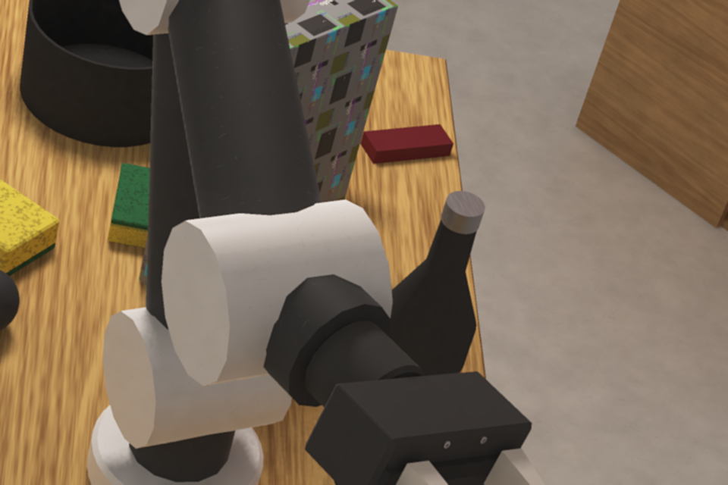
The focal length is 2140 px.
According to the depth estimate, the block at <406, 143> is 2.1 m from the camera.
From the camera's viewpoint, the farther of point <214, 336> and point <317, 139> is point <317, 139>.
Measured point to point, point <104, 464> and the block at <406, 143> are 0.6 m apart.
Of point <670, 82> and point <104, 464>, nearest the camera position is point <104, 464>.
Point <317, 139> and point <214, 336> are 0.6 m apart.
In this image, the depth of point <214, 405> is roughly 1.6 m.
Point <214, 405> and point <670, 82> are 1.8 m apart.
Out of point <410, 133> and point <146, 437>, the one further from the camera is point <410, 133>.
